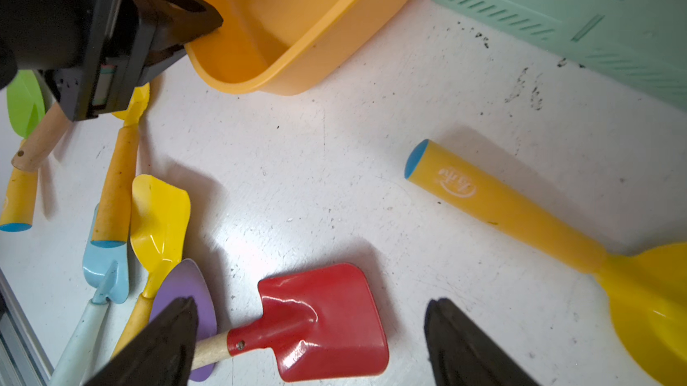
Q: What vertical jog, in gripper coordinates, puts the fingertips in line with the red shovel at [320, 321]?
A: It's 9.4 cm down in the gripper's frame.
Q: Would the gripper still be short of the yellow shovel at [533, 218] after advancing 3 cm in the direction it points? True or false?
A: True
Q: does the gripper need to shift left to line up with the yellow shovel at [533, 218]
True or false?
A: False
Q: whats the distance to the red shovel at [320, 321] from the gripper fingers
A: Something like 11.4 cm.
